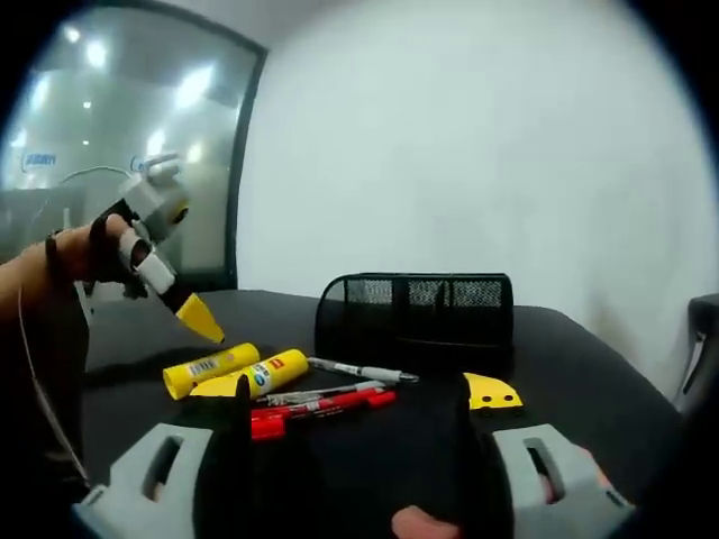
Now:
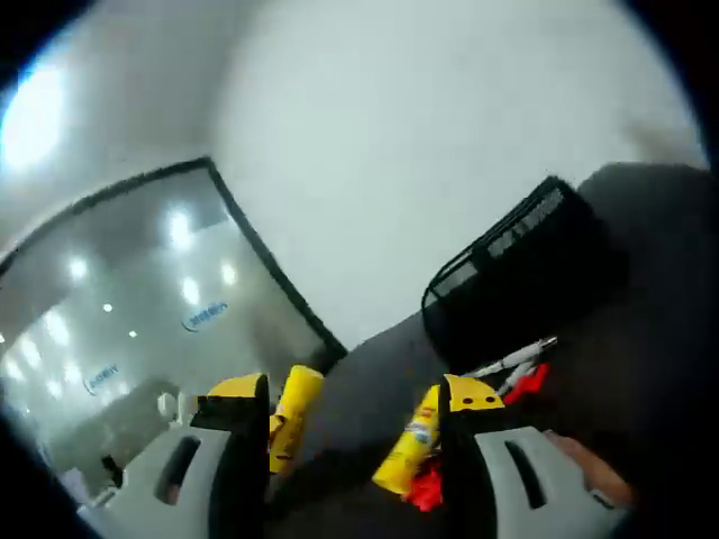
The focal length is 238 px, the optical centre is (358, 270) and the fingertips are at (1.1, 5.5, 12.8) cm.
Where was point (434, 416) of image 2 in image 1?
[284, 368]
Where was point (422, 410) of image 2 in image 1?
[273, 360]
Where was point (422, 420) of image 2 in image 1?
[268, 366]
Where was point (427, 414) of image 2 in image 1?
[275, 365]
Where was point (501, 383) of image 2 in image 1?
[349, 383]
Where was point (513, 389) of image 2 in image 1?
[356, 392]
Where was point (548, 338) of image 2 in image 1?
[409, 375]
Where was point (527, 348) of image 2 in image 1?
[386, 371]
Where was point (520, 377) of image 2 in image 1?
[368, 388]
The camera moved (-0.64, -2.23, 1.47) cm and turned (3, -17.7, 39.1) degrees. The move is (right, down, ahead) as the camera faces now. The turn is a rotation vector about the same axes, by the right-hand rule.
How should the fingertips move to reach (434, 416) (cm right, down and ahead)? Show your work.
Match in image 1: (284, 368)
Lens distortion: too large to triangulate
Estimated depth ≈ 16.8 cm
Right of the camera ≈ 6.5 cm
Down from the camera ≈ 12.5 cm
Offset = (right, down, depth) − fingertips = (6.5, 12.5, 16.8) − (1.1, 5.5, 12.8) = (5.4, 7.0, 4.0) cm
Between the fingers? no
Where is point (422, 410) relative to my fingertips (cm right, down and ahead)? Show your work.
Match in image 1: (273, 360)
Lens distortion: too large to triangulate
Estimated depth ≈ 17.8 cm
Right of the camera ≈ 5.7 cm
Down from the camera ≈ 12.4 cm
Offset = (right, down, depth) − fingertips = (5.7, 12.4, 17.8) − (1.1, 5.5, 12.8) = (4.6, 6.9, 5.0) cm
Between the fingers? no
